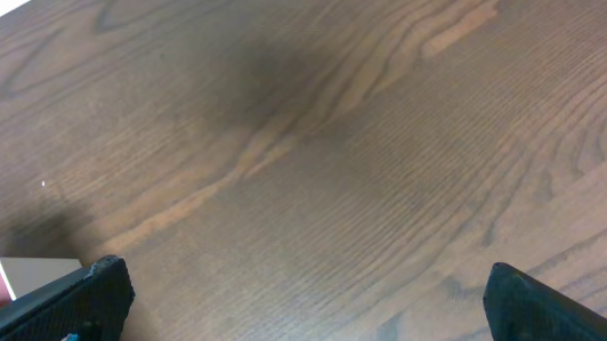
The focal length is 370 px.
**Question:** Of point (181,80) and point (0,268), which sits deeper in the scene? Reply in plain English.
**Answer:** Of point (181,80) and point (0,268), the more remote from the camera is point (181,80).

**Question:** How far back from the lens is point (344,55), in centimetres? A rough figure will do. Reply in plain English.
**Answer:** Measured from the camera, point (344,55) is 40 centimeters away.

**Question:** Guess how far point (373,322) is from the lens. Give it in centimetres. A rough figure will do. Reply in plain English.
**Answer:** The photo places point (373,322) at a depth of 33 centimeters.

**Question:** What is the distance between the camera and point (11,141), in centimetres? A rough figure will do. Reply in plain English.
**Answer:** The distance between the lens and point (11,141) is 40 centimeters.

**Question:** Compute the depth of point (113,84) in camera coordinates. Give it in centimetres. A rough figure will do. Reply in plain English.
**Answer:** Point (113,84) lies at roughly 41 centimeters from the camera.

